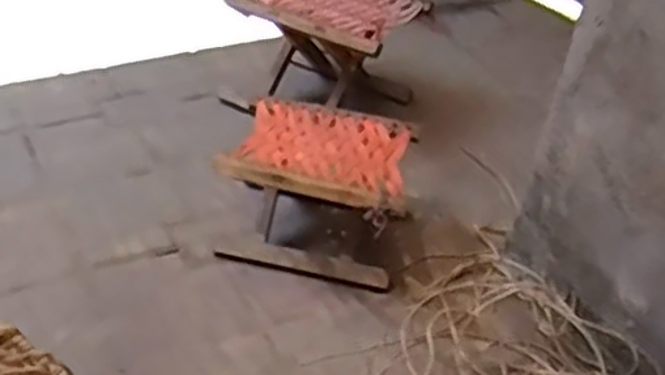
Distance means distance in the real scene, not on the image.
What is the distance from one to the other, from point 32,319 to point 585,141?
2.706 feet

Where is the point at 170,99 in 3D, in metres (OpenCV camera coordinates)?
(-0.335, -0.181, 1.730)

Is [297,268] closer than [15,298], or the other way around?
[15,298]

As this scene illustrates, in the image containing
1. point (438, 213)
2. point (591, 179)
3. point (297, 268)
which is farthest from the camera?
point (438, 213)

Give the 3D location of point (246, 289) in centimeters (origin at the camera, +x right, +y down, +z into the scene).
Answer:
(-13.4, 15.8, 130.6)

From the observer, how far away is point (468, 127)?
182.6 centimetres

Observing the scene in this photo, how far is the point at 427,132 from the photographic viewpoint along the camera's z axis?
5.788ft

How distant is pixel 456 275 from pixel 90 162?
2.204 feet

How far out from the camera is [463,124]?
5.994 ft

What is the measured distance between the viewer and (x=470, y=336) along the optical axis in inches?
51.10

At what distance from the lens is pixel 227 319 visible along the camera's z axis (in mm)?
1260

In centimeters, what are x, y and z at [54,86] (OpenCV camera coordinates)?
(-57.0, -20.7, 170.0)

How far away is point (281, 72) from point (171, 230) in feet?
1.64

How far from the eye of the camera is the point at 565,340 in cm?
128.2

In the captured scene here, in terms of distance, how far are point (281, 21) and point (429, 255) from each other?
505 mm

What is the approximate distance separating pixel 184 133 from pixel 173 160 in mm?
91

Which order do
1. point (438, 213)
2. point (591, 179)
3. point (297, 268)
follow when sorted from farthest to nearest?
1. point (438, 213)
2. point (297, 268)
3. point (591, 179)

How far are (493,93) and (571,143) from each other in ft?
2.35

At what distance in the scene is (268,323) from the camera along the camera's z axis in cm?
126.6

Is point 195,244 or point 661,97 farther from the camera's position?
point 195,244

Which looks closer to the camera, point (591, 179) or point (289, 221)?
point (591, 179)

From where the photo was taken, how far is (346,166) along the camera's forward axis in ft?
4.28

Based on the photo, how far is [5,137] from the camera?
1.55 m
